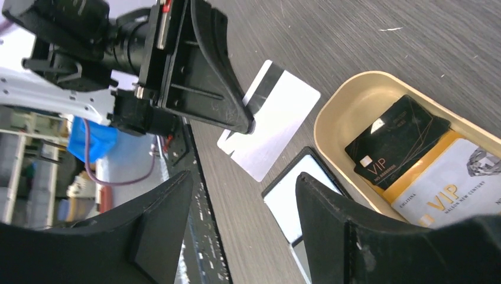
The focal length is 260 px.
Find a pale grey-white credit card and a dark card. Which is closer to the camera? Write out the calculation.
Pale grey-white credit card: at (280, 99), depth ≈ 19.6 cm
Dark card: at (404, 133), depth ≈ 25.2 cm
Compare the depths: 19.6 < 25.2
Answer: pale grey-white credit card
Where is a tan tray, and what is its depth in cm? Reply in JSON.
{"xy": [367, 94], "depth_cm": 28.7}
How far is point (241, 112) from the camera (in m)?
0.206
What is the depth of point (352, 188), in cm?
28.9
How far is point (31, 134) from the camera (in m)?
3.445
